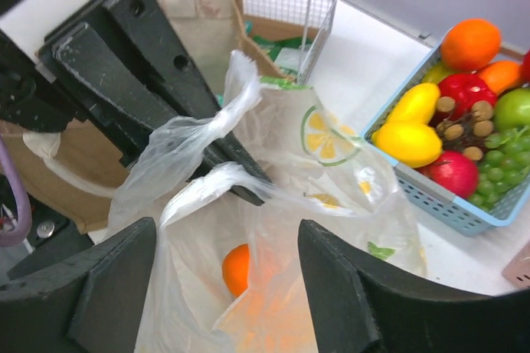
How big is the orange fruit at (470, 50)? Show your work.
True size ≈ 7.3 cm
Opposite edges: (470, 19), (470, 70)
Size in the image = 70 − 19 = 51 px
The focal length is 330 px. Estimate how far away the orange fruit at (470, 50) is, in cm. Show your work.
Depth = focal length × true size ÷ size in the image = 330 × 7.3 ÷ 51 = 47.2 cm
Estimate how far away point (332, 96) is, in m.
0.610
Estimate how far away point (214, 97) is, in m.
0.179
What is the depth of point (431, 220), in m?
0.491
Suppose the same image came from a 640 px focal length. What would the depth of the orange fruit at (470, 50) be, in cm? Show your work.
Depth = focal length × true size ÷ size in the image = 640 × 7.3 ÷ 51 = 91.6 cm
